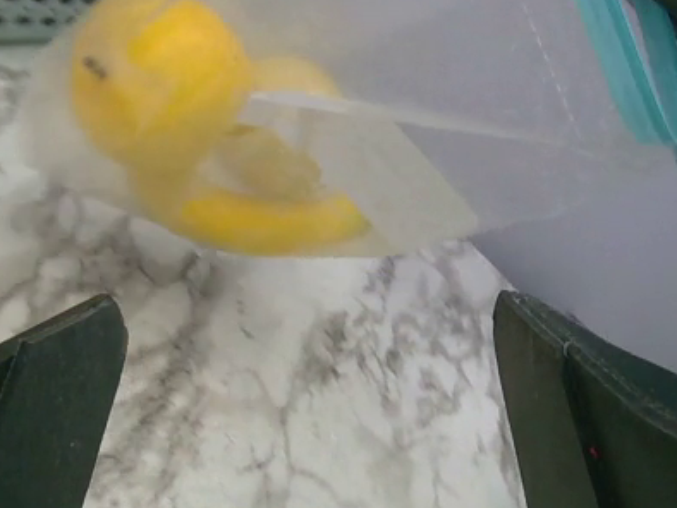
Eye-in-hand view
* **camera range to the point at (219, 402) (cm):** 38.0
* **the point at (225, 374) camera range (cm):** 39.8
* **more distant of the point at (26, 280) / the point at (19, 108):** point at (19, 108)
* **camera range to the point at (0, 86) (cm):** 42.3
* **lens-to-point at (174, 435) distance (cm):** 34.8
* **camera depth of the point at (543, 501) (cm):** 11.8
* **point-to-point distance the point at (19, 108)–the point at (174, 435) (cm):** 23.0
